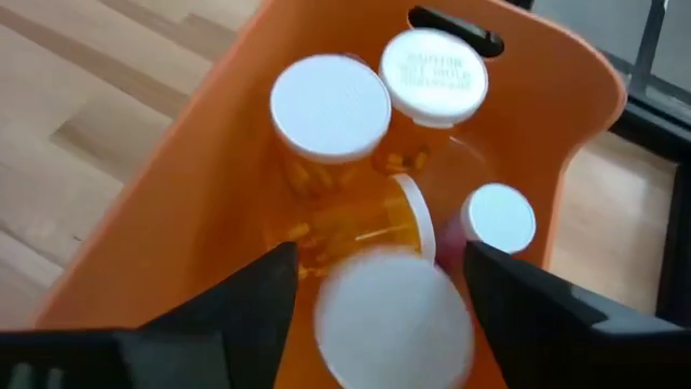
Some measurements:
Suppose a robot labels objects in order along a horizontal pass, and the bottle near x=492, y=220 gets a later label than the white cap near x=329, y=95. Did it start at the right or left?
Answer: left
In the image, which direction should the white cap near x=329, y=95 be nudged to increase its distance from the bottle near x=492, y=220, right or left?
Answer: left
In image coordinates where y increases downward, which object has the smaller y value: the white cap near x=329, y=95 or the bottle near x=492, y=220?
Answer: the white cap
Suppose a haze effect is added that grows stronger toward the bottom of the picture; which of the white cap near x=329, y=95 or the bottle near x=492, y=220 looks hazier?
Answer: the bottle
